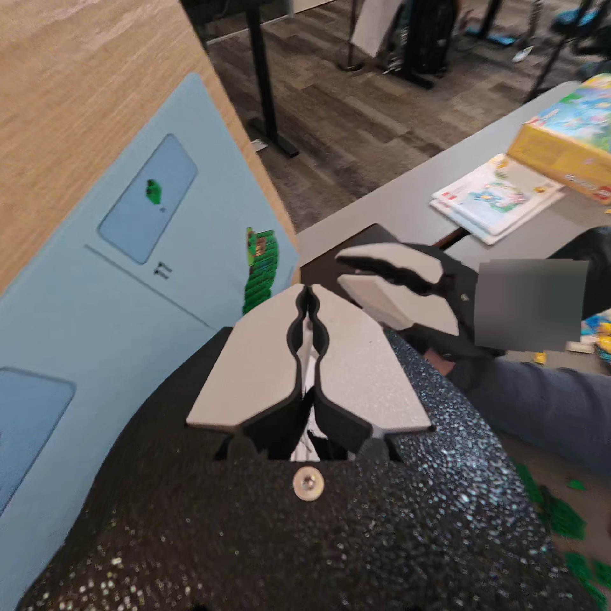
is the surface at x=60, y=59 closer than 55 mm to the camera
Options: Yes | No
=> No
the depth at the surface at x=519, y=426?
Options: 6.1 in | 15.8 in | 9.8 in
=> 9.8 in
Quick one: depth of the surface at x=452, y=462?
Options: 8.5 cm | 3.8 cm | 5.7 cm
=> 5.7 cm
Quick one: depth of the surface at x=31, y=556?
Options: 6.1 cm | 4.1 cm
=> 6.1 cm
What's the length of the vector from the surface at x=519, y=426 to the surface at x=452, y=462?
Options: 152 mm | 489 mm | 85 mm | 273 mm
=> 273 mm
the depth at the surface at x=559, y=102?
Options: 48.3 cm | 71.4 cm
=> 48.3 cm
